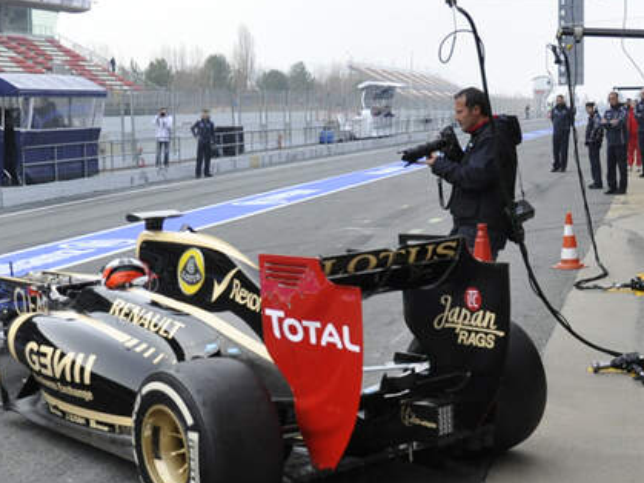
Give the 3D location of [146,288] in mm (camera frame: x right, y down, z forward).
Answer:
(-1054, 281, 6196)

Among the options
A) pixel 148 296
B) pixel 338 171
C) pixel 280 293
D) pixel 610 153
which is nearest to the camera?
pixel 280 293

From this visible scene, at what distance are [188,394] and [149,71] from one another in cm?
6937

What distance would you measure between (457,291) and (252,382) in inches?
43.4

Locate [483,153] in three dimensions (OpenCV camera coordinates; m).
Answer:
(1.08, -0.59, 7.13)

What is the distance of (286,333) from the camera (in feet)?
14.9

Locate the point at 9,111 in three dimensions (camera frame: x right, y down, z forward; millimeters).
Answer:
(-7699, -3216, 25330)

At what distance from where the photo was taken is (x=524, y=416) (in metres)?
5.09

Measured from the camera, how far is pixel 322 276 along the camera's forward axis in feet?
14.3

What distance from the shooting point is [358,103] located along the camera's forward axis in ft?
179

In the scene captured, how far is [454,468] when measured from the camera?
5149mm

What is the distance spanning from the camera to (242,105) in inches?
1541

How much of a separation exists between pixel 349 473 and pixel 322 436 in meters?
0.72

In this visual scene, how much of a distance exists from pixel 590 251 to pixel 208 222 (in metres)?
7.08

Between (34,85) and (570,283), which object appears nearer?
(570,283)

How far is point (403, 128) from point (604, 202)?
4161cm

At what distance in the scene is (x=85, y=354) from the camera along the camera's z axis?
525 centimetres

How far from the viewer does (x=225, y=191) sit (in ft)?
82.4

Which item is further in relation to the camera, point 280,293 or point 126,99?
point 126,99

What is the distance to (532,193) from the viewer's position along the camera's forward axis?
2224 centimetres

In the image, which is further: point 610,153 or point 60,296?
point 610,153

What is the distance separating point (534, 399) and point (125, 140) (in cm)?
2764

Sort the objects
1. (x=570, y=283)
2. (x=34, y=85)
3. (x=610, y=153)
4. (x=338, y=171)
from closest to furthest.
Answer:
(x=570, y=283)
(x=610, y=153)
(x=34, y=85)
(x=338, y=171)
